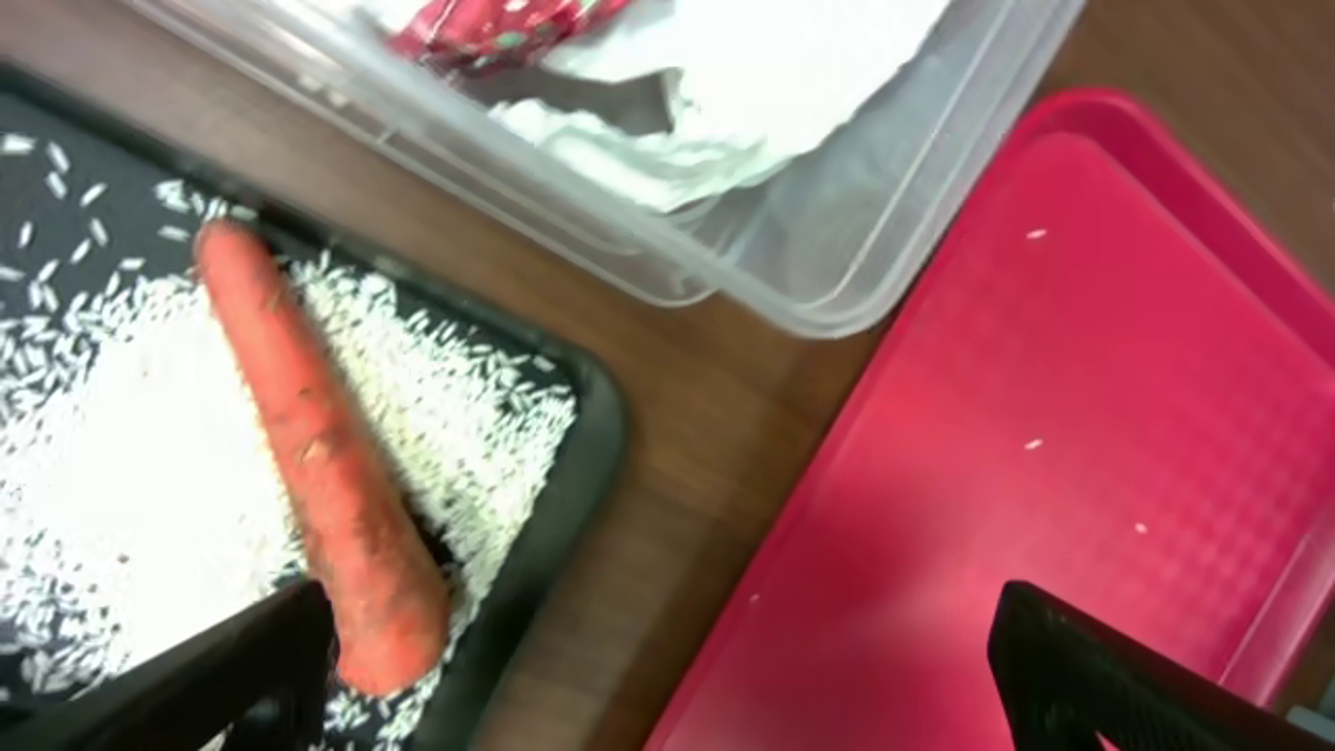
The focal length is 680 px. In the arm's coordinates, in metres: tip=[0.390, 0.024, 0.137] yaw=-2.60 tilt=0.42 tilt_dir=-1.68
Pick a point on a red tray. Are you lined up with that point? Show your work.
Red tray: at (1077, 447)
Spot straight below the gripper: (554, 423)
Error right in the picture ≈ 0.230 m
Error up in the picture ≈ -0.019 m
Picture right, in the arm's axes = (cos(yaw), sin(yaw)) = (cos(-2.60), sin(-2.60)) = (-0.857, -0.516)
Picture up, in the arm's axes = (-sin(yaw), cos(yaw)) = (0.516, -0.857)
Move = error right * picture right + error up * picture up = 0.230 * (-0.857, -0.516) + (-0.019) * (0.516, -0.857) = (-0.207, -0.102) m
Goal = tip + move = (0.390, 0.024) + (-0.207, -0.102) = (0.183, -0.078) m
Length of the move = sqrt((-0.207)^2 + (-0.102)^2) = 0.231 m
Lined up (within 0.02 m)? 0.231 >= 0.02, so no
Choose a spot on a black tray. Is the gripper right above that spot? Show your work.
Black tray: at (587, 466)
Spot straight below the gripper: (554, 423)
Error right in the picture ≈ 0.011 m
Error up in the picture ≈ -0.016 m
Picture right, in the arm's axes = (cos(yaw), sin(yaw)) = (cos(-2.60), sin(-2.60)) = (-0.857, -0.516)
Picture up, in the arm's axes = (-sin(yaw), cos(yaw)) = (0.516, -0.857)
Move = error right * picture right + error up * picture up = 0.011 * (-0.857, -0.516) + (-0.016) * (0.516, -0.857) = (-0.018, 0.008) m
Goal = tip + move = (0.390, 0.024) + (-0.018, 0.008) = (0.372, 0.032) m
Length of the move = sqrt((-0.018)^2 + 0.008^2) = 0.01970 m
Lined up (within 0.02 m)? 0.01970 < 0.02, so yes
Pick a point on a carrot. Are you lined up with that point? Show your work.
Carrot: at (368, 555)
Spot straight below the gripper: (554, 423)
Error right in the picture ≈ -0.057 m
Error up in the picture ≈ -0.030 m
Picture right, in the arm's axes = (cos(yaw), sin(yaw)) = (cos(-2.60), sin(-2.60)) = (-0.857, -0.516)
Picture up, in the arm's axes = (-sin(yaw), cos(yaw)) = (0.516, -0.857)
Move = error right * picture right + error up * picture up = -0.057 * (-0.857, -0.516) + (-0.030) * (0.516, -0.857) = (0.033, 0.055) m
Goal = tip + move = (0.390, 0.024) + (0.033, 0.055) = (0.423, 0.079) m
Length of the move = sqrt(0.033^2 + 0.055^2) = 0.064 m
Lined up (within 0.02 m)? 0.064 >= 0.02, so no
